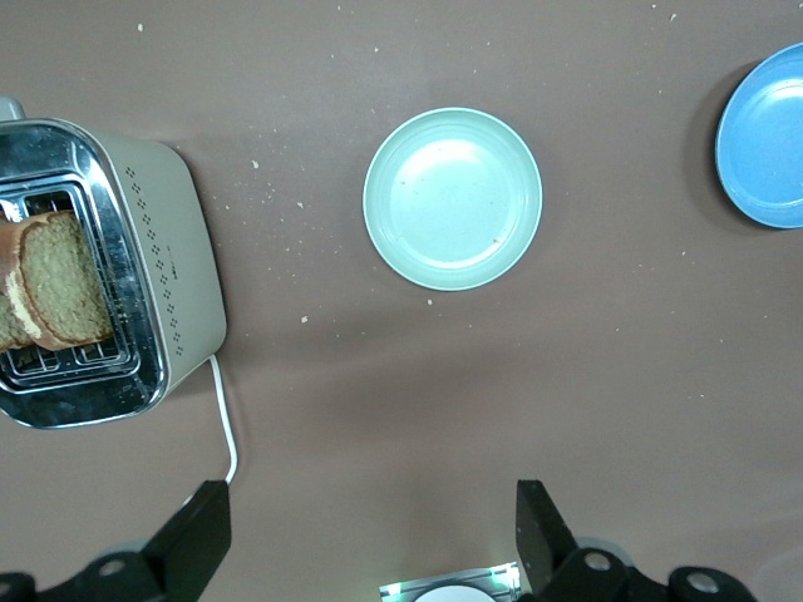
Query: If the gripper shifted slightly left, as seen from its camera, would its distance to the toaster become smaller or larger?
Result: Smaller
Query: If the gripper sweeps from the far left of the camera view to the far right, does it pass the toaster after or before passing its current position?
Result: Before
